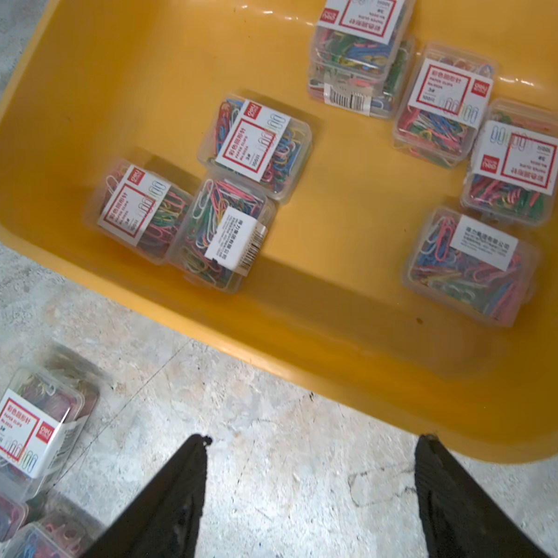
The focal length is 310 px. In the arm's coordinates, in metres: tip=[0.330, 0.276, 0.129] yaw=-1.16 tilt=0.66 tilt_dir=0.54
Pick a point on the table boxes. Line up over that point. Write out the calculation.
Table boxes: at (36, 424)
Going straight down, the gripper lands at: (324, 391)
Gap right in the picture ≈ -0.191 m
Gap up in the picture ≈ -0.020 m
Picture right, in the arm's axes = (cos(yaw), sin(yaw)) = (cos(-1.16), sin(-1.16)) = (0.399, -0.917)
Picture up, in the arm's axes = (-sin(yaw), cos(yaw)) = (0.917, 0.399)
Move = gap right × picture right + gap up × picture up = -0.191 × (0.399, -0.917) + (-0.020) × (0.917, 0.399) = (-0.095, 0.167) m
Target = tip + move = (0.330, 0.276) + (-0.095, 0.167) = (0.235, 0.443) m
Distance to move = √((-0.095)² + 0.167²) = 0.192 m
Lined up before moving (within 0.02 m)? 0.192 ≥ 0.02, so no
